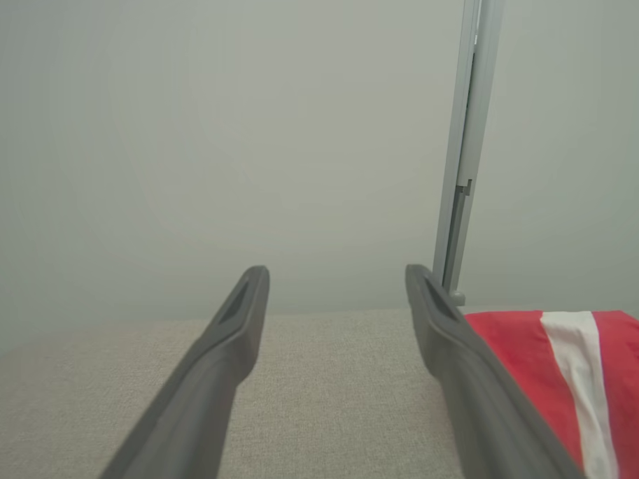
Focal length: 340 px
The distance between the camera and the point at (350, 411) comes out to 28.1 centimeters.
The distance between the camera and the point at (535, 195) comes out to 71.1 centimeters.
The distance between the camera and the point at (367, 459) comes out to 23.9 centimeters.
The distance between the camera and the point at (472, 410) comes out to 6.0 centimeters.
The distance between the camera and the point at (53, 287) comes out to 68.6 centimeters.
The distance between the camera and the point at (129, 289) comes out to 70.0 centimeters.
